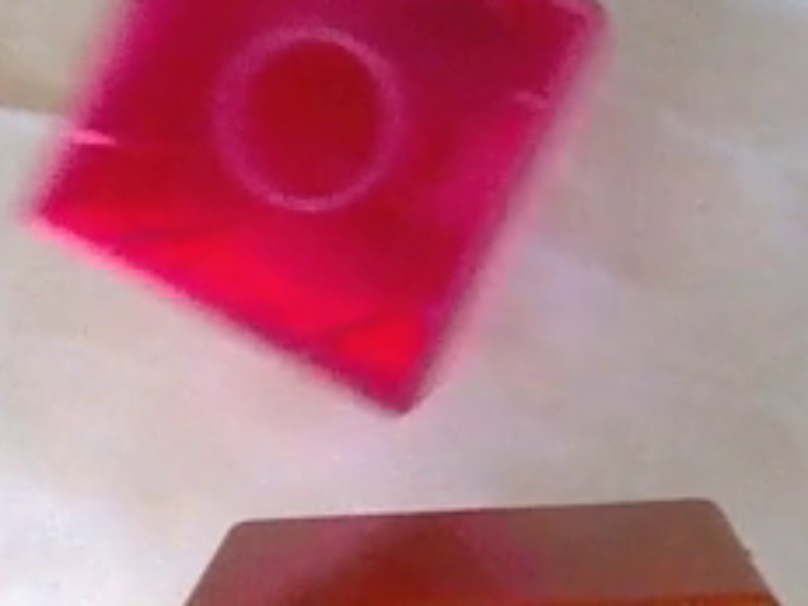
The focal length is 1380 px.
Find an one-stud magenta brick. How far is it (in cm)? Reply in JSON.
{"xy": [306, 131], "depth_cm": 9.8}
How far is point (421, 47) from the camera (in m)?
0.10
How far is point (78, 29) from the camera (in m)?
0.12
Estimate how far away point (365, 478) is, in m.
0.12
